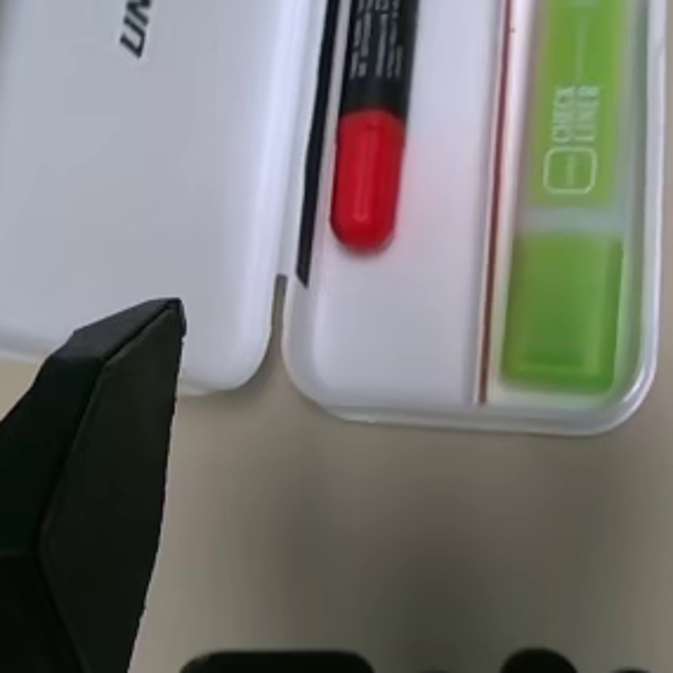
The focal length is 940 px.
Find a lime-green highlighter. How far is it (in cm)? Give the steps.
Pixel: (567, 286)
Edge pixels: (523, 162), (626, 171)
Apparent span = √((626 − 523)² + (171 − 162)²) = 103 px
Actual span ≈ 2.5 cm
Depth = focal length × actual span / apparent span = 940 × 2.5 / 103 = 22.8 cm
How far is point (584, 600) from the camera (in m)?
0.205
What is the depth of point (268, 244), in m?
0.238
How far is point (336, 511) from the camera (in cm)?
22.4
